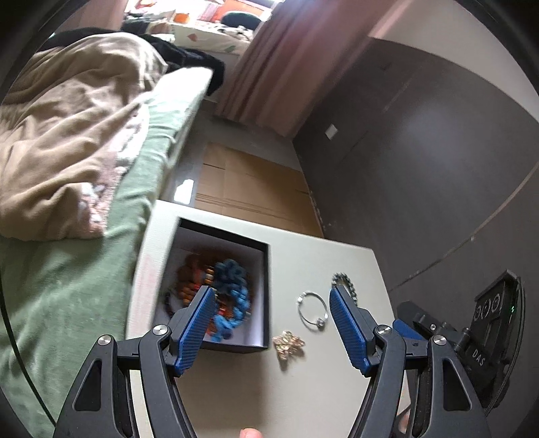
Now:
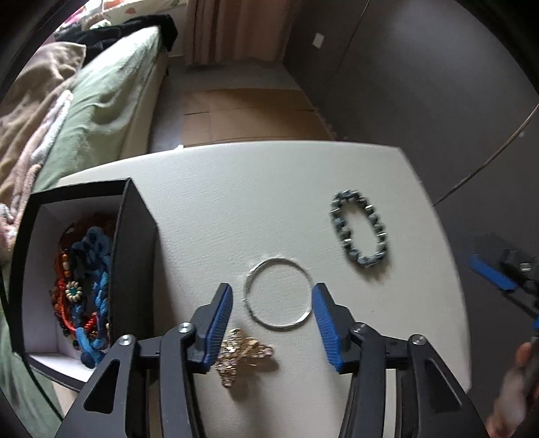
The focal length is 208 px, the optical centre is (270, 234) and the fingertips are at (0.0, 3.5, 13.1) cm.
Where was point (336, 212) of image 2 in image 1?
[334, 284]
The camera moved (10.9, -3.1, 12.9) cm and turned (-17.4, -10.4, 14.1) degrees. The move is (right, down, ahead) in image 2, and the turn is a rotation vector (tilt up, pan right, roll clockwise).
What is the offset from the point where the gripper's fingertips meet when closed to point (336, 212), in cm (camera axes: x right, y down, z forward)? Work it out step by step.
Match in image 1: (334, 284)
Lens distortion: too large to triangulate
Depth by eye ≈ 16.8 cm
Right of the camera ≈ 5.5 cm
Down from the camera ≈ -1.8 cm
From the fingertips = (right, down, depth) − fingertips = (5.5, -1.8, 16.8) − (0.0, 3.5, 13.1) = (5.5, -5.3, 3.7) cm
Would closing now pinch that exact spot? no
